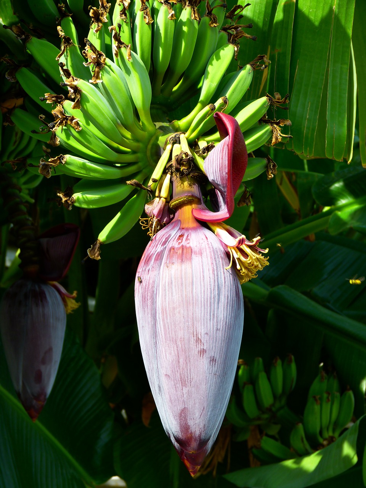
By my estimate, the green banana at [93, 169] is seventy-seven centimetres from the camera.
The green banana cluster in background at [280, 418] is at a depth of one hundred twenty-six centimetres.
The unripe green banana at [162, 47] and pixel [298, 397] sit about eighty-one centimetres from each other.
The picture puts the unripe green banana at [162, 47] at a depth of eighty-one centimetres.
In the depth comparison of the large pink banana blossom at [196, 303] and pixel [317, 40], the closer one is the large pink banana blossom at [196, 303].
